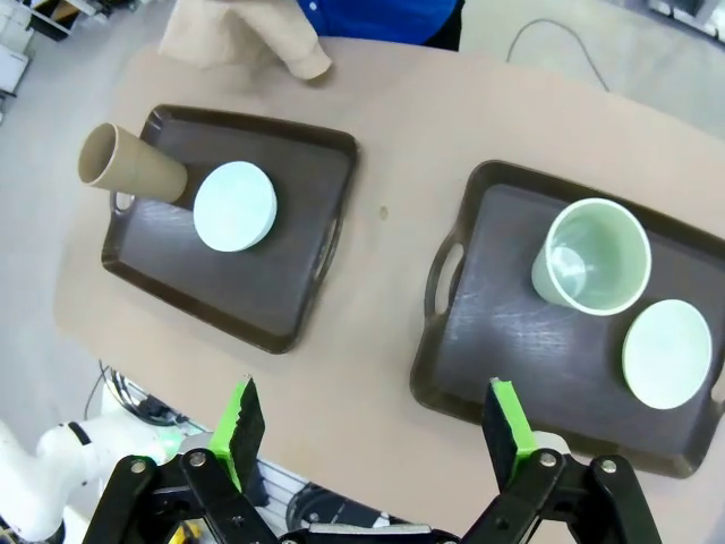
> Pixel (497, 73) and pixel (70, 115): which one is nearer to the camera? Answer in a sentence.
From the camera's viewpoint, the closer of pixel (497, 73) and pixel (70, 115) is pixel (497, 73).
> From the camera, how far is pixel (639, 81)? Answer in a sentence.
The range from the camera to pixel (639, 81) is 121.9 centimetres.
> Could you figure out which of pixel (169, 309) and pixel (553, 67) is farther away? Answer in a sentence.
Of pixel (169, 309) and pixel (553, 67), the more distant from the viewpoint is pixel (553, 67).
